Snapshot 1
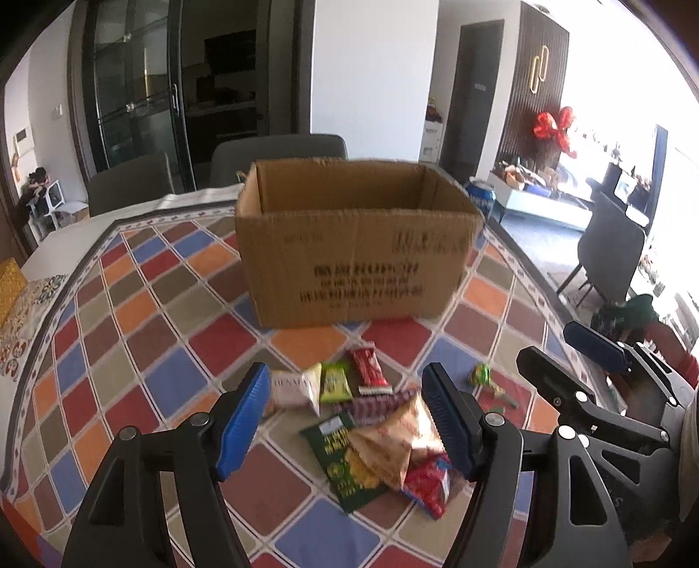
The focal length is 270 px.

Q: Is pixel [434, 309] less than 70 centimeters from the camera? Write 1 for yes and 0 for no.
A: 1
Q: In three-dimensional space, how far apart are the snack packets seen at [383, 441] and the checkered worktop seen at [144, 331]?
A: around 32.5 centimeters
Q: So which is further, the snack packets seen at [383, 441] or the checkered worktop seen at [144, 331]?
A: the checkered worktop
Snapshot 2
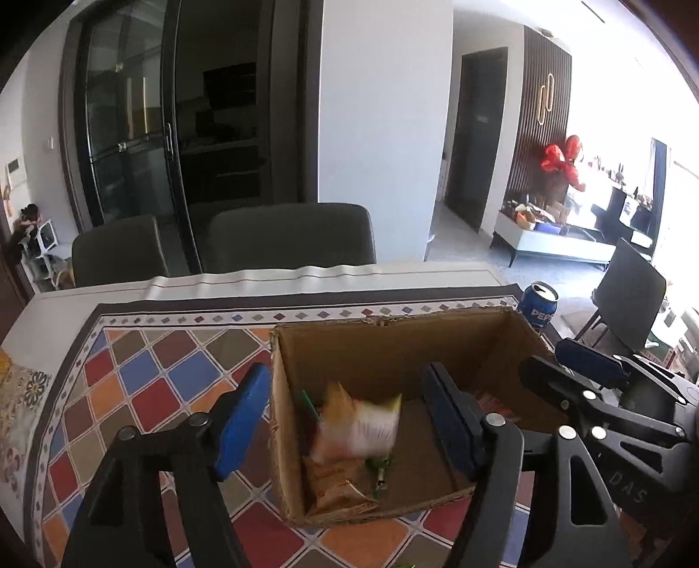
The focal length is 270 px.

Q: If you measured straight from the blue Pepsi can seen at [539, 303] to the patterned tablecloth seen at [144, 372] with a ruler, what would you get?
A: around 61.0 centimeters
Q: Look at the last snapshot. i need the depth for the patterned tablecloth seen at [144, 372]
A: around 31.7 centimeters
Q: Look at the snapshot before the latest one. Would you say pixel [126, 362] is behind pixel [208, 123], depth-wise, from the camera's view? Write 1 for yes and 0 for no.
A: 0
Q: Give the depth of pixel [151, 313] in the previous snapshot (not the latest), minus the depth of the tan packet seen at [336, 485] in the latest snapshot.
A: 11.3 centimeters
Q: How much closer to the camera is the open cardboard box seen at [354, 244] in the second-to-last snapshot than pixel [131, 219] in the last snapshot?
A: 31.0 centimeters
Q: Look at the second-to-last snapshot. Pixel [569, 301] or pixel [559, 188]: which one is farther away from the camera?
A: pixel [559, 188]
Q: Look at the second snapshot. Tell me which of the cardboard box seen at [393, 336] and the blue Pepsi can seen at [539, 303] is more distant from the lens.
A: the blue Pepsi can
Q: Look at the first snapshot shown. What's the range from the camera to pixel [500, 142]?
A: around 189.3 centimeters
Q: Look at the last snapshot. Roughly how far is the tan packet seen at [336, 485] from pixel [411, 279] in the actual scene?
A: around 42.1 centimeters
